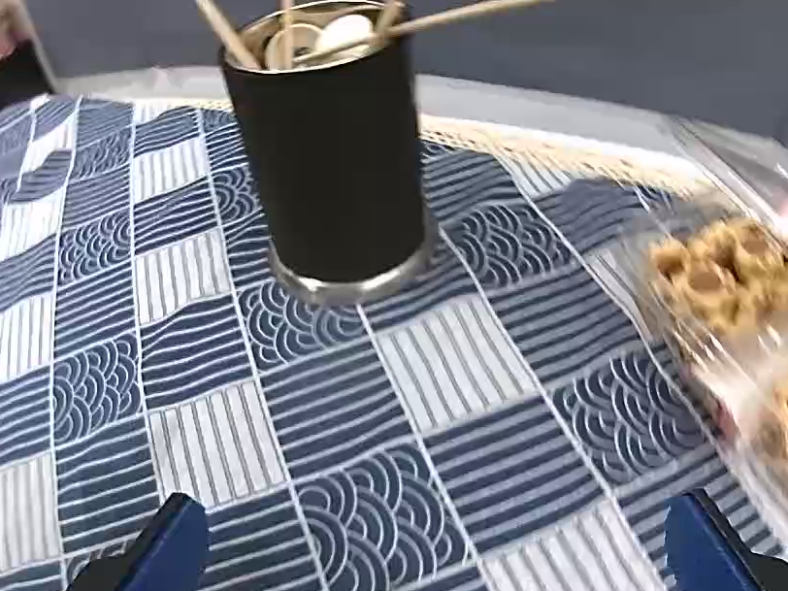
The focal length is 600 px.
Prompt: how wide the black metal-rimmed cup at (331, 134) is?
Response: 94 millimeters

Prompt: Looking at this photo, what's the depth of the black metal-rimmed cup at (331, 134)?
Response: 286 millimeters

